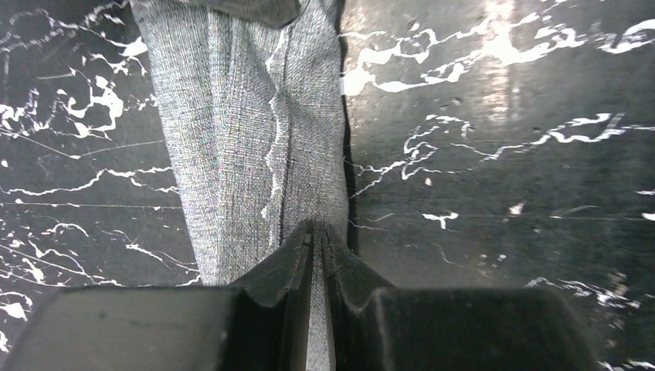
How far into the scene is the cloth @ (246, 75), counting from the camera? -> ~14.4 centimeters.
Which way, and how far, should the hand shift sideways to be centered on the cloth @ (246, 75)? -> 3.0 centimeters to the left.
